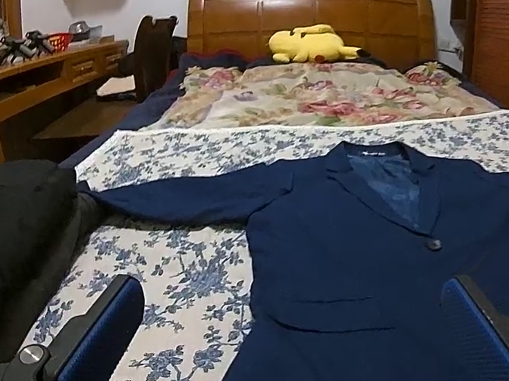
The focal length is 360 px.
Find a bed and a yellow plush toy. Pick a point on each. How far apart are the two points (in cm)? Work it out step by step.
Bed: pixel (184, 266), depth ≈ 41.9 cm
Yellow plush toy: pixel (312, 43), depth ≈ 172.1 cm
Difference across the image ≈ 83.7 cm
Depth difference = 172.1 - 41.9 = 130.2 cm
Distance = √(difference across the image² + depth difference²) = √(83.7² + 130.2²) = 154.8 cm
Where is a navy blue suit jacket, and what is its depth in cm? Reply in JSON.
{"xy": [358, 312], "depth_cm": 33.1}
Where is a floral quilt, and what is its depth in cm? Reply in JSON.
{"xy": [329, 92], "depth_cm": 138.1}
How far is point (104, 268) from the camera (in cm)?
39.8
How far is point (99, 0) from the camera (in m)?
1.816
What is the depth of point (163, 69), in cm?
153.6
